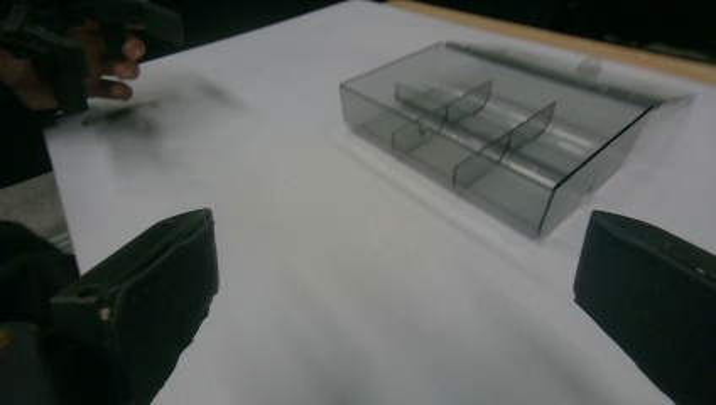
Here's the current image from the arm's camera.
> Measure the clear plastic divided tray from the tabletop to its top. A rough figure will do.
I'd say 2 inches.
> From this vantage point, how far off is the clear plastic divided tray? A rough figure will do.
Roughly 11 inches from the viewpoint.
